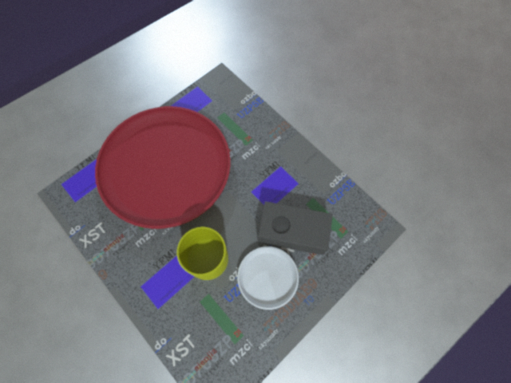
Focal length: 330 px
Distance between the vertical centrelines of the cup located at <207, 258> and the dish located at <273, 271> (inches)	3.0 inches
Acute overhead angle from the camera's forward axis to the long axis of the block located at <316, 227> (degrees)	80 deg
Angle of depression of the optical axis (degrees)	69 deg
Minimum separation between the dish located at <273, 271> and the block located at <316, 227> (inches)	0.2 inches
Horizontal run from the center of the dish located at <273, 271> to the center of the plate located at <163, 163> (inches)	7.7 inches
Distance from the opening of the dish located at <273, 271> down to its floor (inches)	0.5 inches
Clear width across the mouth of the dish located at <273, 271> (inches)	2.7 inches
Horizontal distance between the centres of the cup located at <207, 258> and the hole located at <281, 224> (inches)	3.7 inches
